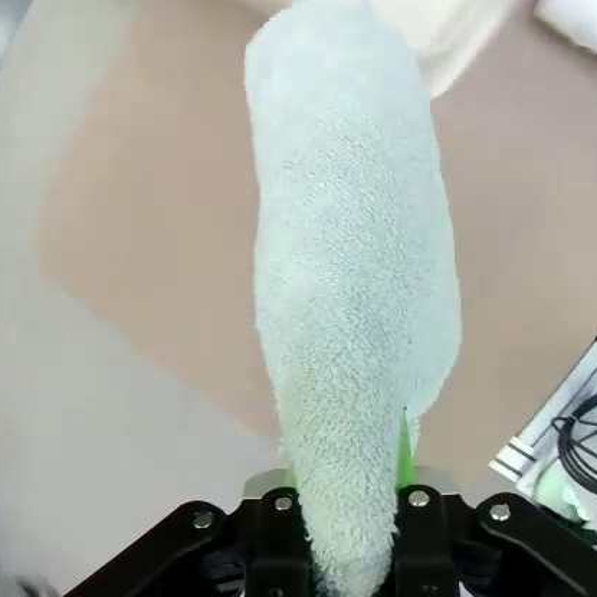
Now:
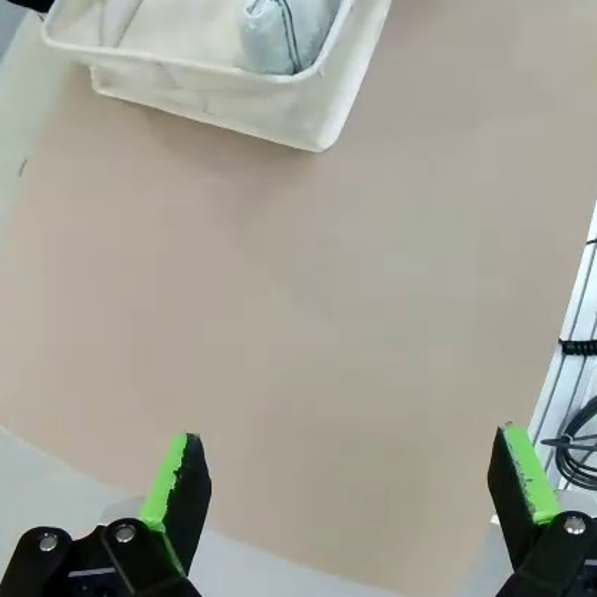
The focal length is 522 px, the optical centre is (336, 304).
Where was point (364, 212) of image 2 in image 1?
[450, 177]
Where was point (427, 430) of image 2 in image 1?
[449, 388]
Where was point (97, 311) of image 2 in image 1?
[172, 206]
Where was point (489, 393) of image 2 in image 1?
[513, 373]
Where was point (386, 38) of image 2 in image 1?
[519, 2]
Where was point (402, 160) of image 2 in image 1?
[500, 136]
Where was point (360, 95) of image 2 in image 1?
[477, 57]
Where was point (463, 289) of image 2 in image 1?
[520, 276]
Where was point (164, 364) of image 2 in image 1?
[228, 270]
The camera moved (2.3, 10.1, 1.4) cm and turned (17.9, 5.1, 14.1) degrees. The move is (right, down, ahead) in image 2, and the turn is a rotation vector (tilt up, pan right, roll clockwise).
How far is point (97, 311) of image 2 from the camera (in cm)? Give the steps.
Match in image 1: (172, 206)
Lens distortion: too large to triangulate
Estimated depth: about 48.9 cm
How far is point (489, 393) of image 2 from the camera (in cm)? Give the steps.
Match in image 1: (513, 373)
Lens distortion: too large to triangulate
Estimated depth: about 47.4 cm
